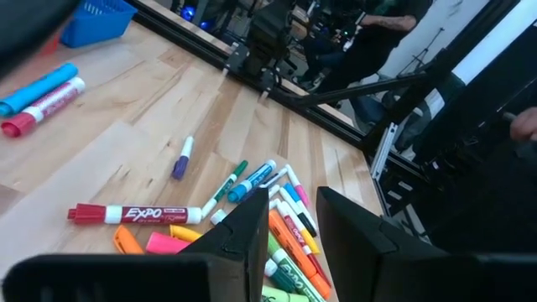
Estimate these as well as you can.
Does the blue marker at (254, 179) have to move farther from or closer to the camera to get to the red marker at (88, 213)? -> closer
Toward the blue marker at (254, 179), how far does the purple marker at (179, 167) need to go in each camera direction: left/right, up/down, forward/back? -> 9.2 centimeters right, 2.1 centimeters down and 4.9 centimeters forward
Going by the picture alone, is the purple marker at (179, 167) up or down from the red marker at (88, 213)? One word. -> up
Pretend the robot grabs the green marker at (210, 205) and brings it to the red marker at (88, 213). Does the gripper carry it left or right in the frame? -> left
